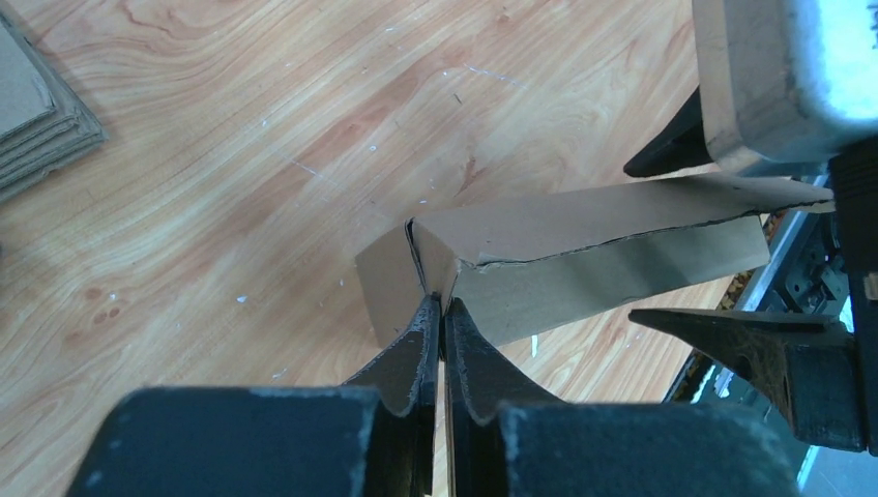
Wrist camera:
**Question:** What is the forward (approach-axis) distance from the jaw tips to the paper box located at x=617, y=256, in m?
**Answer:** 0.03 meters.

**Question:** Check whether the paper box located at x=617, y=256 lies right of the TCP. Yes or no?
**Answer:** Yes.

